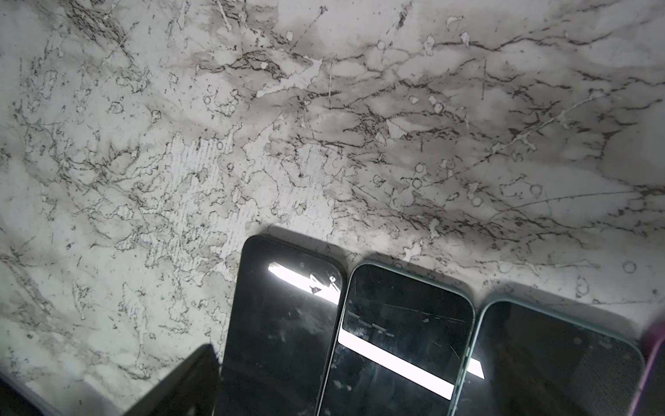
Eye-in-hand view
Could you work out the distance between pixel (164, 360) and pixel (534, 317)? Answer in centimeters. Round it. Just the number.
25
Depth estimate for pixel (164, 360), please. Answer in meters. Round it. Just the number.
0.24
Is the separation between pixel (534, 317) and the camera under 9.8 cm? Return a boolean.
false
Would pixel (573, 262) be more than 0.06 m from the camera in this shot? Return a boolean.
true
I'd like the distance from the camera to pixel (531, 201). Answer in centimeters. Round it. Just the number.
15
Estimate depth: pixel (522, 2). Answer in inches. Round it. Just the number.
5
